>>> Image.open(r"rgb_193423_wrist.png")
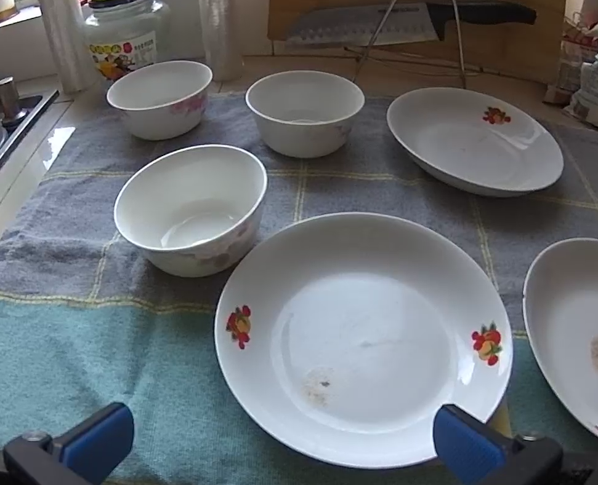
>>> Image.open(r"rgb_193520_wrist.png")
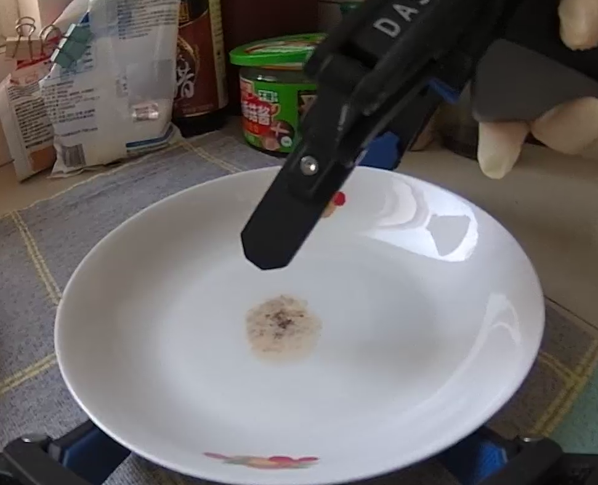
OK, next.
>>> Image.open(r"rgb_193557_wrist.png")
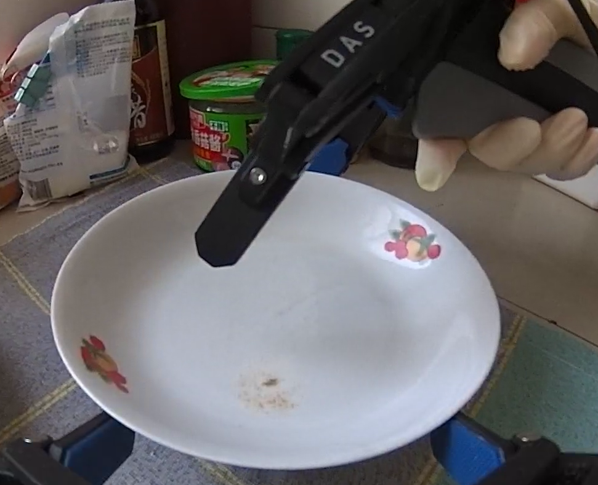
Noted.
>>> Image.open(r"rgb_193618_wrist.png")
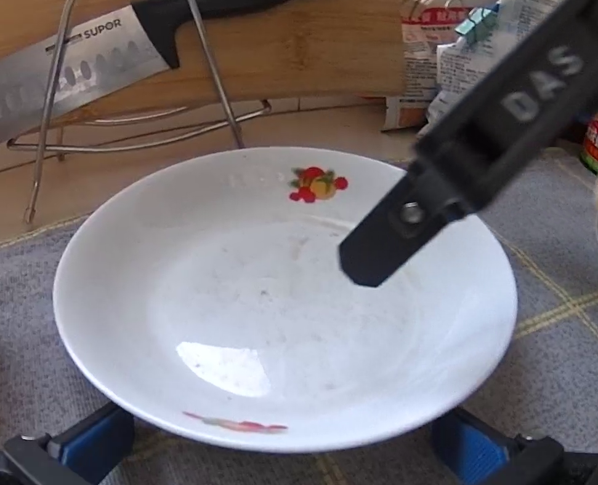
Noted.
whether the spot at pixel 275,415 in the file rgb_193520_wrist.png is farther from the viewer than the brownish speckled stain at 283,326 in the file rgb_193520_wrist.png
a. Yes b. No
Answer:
b. No
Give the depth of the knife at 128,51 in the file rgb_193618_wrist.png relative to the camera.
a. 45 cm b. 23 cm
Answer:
b. 23 cm
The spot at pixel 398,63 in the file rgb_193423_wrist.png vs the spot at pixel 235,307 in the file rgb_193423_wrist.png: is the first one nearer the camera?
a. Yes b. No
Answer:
b. No
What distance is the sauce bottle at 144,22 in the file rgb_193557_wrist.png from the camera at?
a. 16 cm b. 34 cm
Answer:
b. 34 cm
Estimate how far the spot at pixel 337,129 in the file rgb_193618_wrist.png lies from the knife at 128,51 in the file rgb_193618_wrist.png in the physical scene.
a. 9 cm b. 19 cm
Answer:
b. 19 cm
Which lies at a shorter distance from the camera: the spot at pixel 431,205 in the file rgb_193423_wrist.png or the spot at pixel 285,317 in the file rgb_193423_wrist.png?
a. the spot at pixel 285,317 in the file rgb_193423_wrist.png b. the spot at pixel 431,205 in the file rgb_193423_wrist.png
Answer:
a. the spot at pixel 285,317 in the file rgb_193423_wrist.png
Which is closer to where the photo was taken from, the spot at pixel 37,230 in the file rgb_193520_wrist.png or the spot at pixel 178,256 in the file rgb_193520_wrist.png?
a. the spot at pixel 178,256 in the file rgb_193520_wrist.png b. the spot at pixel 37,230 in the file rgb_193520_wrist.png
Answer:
a. the spot at pixel 178,256 in the file rgb_193520_wrist.png
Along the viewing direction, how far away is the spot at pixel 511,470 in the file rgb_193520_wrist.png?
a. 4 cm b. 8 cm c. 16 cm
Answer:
b. 8 cm
